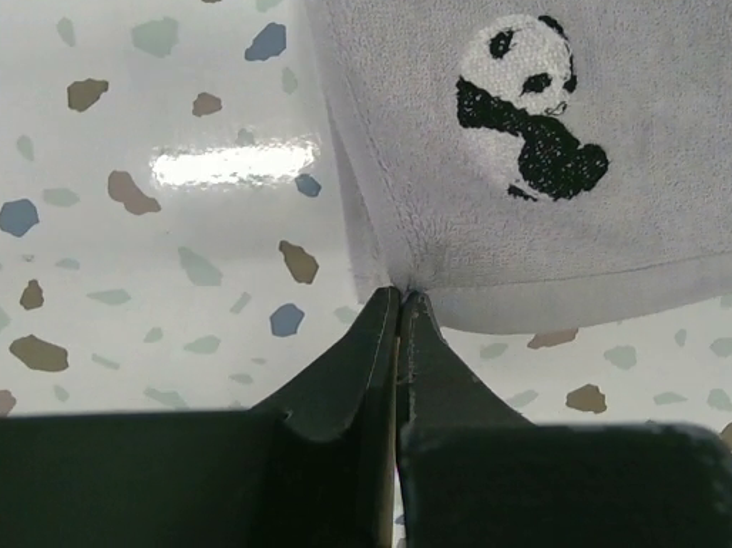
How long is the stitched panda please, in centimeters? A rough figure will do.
around 6 cm

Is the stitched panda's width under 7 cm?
yes

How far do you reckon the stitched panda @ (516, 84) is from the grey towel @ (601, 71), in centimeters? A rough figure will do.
around 3 cm

